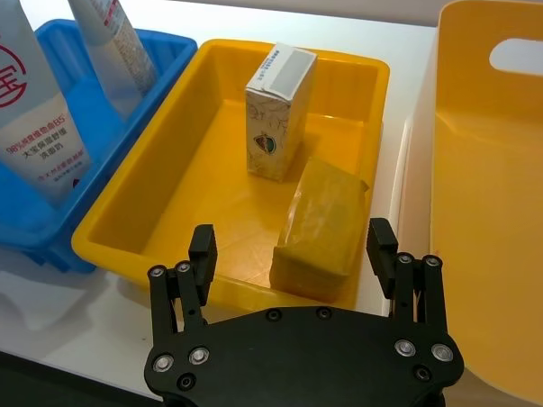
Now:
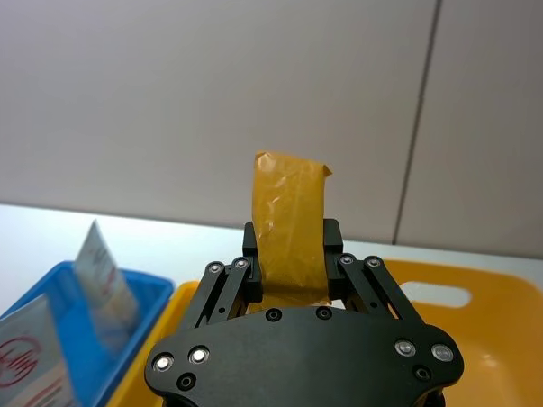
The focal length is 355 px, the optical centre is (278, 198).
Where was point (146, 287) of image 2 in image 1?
[161, 46]
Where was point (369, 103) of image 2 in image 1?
out of view
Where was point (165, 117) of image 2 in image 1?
out of view
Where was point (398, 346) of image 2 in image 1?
on the gripper
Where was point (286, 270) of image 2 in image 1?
moved
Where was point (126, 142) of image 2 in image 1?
out of view
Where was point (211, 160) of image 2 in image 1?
out of view
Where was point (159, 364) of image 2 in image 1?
on the gripper
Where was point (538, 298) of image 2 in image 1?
out of view
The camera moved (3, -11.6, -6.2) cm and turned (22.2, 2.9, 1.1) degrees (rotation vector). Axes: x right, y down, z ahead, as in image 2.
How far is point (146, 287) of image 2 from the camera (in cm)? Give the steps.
In image 1: (161, 46)
Lens distortion: small
Without the rotation = (161, 46) rotated by (-22.2, -2.9, -1.1) degrees = (149, 193)
Disparity in y = 193 - 287 = -94 px
Pixels from centre = 193 - 198 = -5 px
Depth = (focal length * move down - pixels from centre * move ahead) / disparity = (355 * (-11.6) - (-5) * (-6.2)) / (-94) = (-4118 - 31) / (-94) = -4149 / (-94) = 44.1 cm
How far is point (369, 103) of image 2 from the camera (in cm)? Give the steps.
In image 1: out of view, so can't triangulate
Depth by eye: about 46.4 cm
